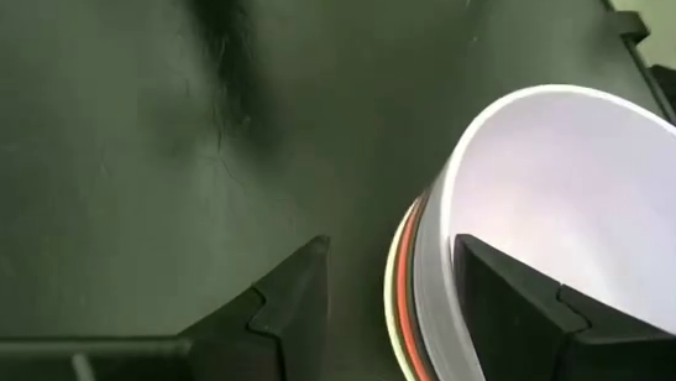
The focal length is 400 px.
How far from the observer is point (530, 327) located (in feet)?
0.218

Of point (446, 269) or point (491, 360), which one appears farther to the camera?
point (446, 269)

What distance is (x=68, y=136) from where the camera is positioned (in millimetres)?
279

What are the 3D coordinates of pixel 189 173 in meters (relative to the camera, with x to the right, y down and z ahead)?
(-0.101, -0.012, 0.278)

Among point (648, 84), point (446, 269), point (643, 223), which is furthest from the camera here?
point (648, 84)

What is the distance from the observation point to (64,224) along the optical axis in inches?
10.26

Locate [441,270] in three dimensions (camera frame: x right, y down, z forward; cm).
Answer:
(3.0, 2.3, 11.5)

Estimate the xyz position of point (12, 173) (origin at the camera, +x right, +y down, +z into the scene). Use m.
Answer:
(-0.211, -0.011, 0.268)

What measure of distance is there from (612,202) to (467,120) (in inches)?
5.96

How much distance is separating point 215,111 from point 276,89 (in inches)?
1.87

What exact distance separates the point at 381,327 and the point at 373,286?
26 mm

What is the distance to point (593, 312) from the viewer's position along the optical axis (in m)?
0.062

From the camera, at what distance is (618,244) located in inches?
6.89

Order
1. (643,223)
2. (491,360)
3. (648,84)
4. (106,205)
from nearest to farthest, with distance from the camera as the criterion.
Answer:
(491,360) → (643,223) → (106,205) → (648,84)

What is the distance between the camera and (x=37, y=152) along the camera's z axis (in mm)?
274

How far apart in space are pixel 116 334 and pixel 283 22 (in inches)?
9.92

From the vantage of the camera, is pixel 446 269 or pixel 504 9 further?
pixel 504 9

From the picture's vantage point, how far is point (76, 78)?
11.56 inches

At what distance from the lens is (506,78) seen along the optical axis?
1.073 ft

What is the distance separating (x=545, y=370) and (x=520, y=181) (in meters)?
0.129

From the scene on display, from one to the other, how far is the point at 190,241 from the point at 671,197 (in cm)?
25.9

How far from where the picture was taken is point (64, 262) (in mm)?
253

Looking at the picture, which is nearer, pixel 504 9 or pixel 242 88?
pixel 242 88
